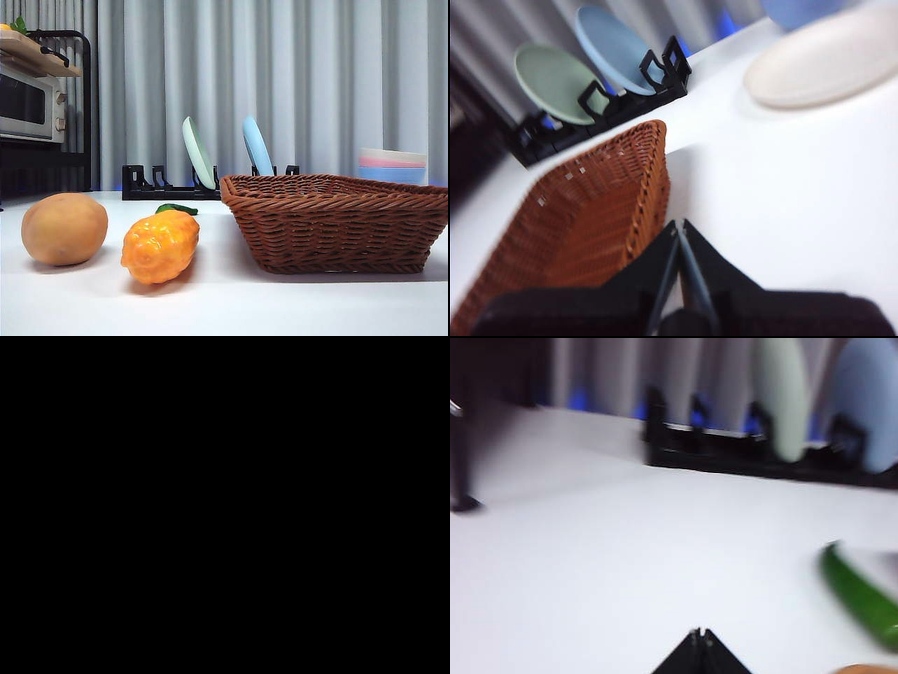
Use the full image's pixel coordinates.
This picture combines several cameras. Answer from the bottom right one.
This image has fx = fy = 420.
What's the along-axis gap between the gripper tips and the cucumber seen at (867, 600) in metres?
0.19
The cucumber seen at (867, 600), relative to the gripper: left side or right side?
right
